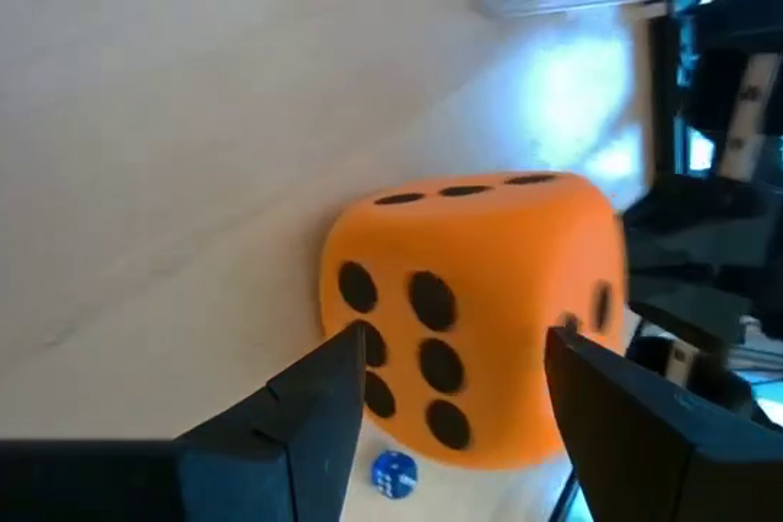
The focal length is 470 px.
[request] Cropping away the lower part of the picture bit by bit, which of the tiny blue cube seen at (x=395, y=464) or the die seen at (x=476, y=260) is the last to remain?
(A) the tiny blue cube (B) the die
[reply] (B) the die
[request] Would the tiny blue cube seen at (x=395, y=464) lead if the tiny blue cube seen at (x=395, y=464) and the die seen at (x=476, y=260) got reeled in toward the camera together?
(A) no (B) yes
[reply] (A) no
[request] If a loop walks image rows from top to bottom, which of the die seen at (x=476, y=260) or the tiny blue cube seen at (x=395, y=464) does it hit last?
(A) the tiny blue cube (B) the die
[reply] (A) the tiny blue cube
